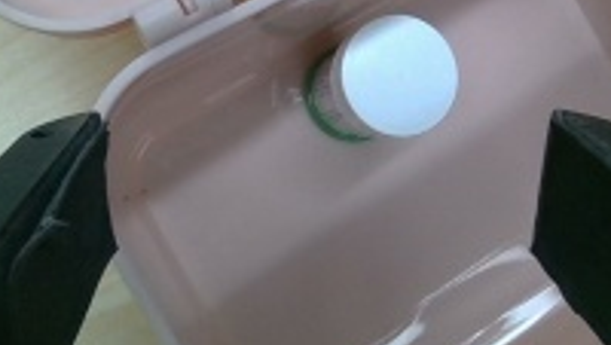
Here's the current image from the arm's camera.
Query: I'd like the distance from the camera to point (71, 227). (Unit: centimeters) Digits only.
Result: 8.3
Query: What distance separates point (53, 279) from point (154, 29)? (Unit: centimeters) Digits only.
Result: 6.3
Query: What distance is point (13, 187) from the camera at? (Unit: centimeters) Digits only.
Result: 7.5
Query: Compared with point (154, 29), is point (554, 175) closer to the camera?
Result: yes
